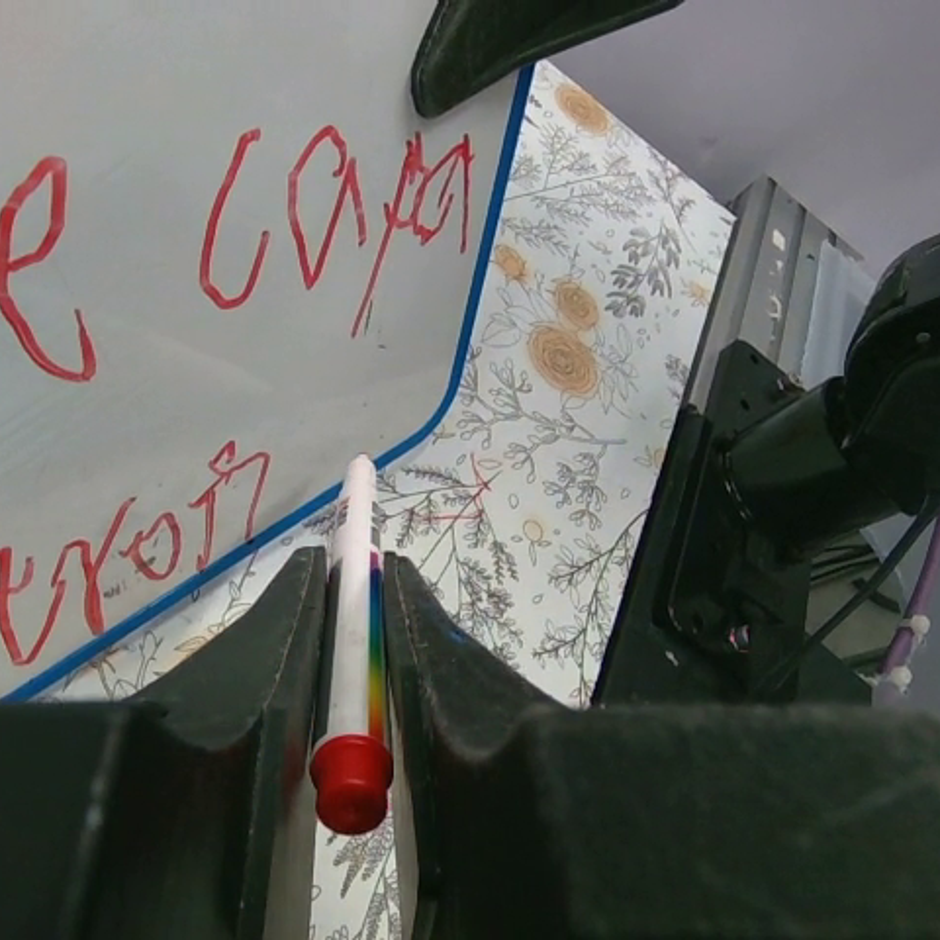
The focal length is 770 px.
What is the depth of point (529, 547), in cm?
29.4
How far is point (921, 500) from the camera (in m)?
0.280
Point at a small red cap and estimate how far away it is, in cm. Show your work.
Position in the image: (349, 768)
Opposite edges: (351, 735), (351, 833)
Span in the image = 833 - 735 = 98 px
Real span ~ 1.1 cm
Depth = focal length * real span / span in the image = 770 * 1.1 / 98 = 8.6 cm
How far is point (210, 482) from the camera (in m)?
0.198
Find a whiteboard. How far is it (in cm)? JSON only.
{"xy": [106, 269], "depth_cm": 13.6}
